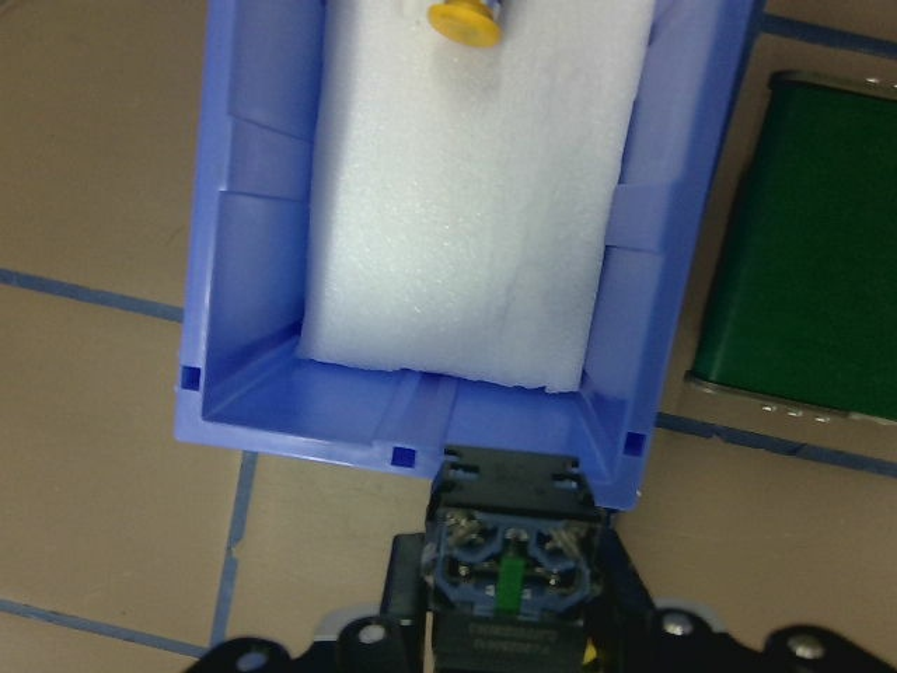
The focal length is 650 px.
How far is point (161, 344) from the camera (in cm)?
42.6
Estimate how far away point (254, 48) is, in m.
0.283
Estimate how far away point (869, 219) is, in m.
0.322
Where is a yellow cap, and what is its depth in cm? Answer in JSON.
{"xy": [466, 21], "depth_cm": 32.7}
